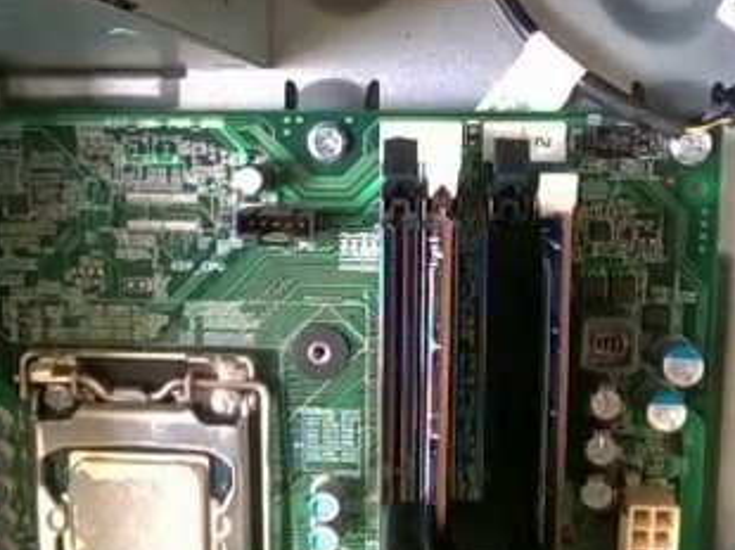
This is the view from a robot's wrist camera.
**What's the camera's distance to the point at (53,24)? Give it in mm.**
118 mm

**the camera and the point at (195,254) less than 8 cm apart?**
no

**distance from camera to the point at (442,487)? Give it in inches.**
6.3 in

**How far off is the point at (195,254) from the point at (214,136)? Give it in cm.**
2.5 cm

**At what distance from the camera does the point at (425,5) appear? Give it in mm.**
193 mm

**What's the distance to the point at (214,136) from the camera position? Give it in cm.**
19.1 cm

